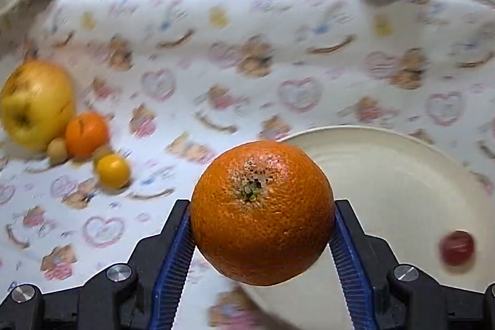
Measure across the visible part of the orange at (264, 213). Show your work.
Physical size ≈ 4.5 cm
Edge pixels: (190, 213), (333, 213)
Size in pixels = 333 - 190 = 143 px
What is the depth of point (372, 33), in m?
0.256
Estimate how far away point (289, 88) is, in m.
0.292
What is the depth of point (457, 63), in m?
0.253
